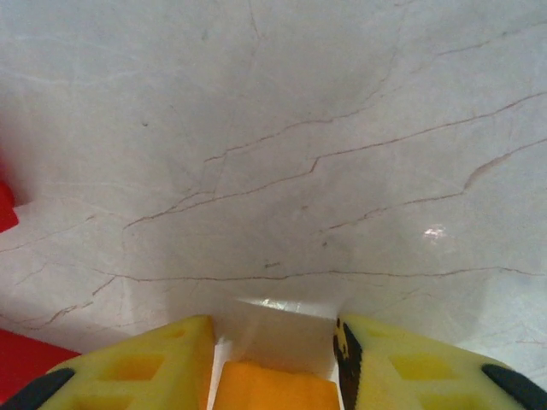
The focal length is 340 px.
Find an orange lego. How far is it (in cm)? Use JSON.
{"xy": [273, 395], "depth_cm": 8.9}
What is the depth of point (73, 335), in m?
0.098
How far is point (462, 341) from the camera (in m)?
0.090
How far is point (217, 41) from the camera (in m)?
0.069
